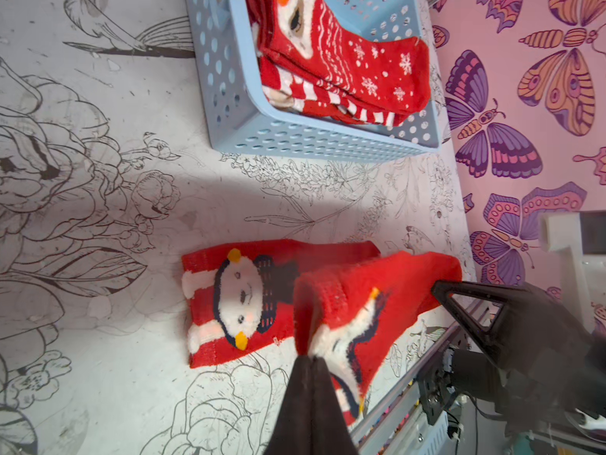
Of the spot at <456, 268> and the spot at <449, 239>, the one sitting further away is the spot at <449, 239>.
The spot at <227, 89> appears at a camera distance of eighteen centimetres.
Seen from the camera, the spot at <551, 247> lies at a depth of twenty-one centimetres.
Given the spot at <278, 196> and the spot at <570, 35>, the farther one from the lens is the spot at <570, 35>.
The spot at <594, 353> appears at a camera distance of twenty centimetres.
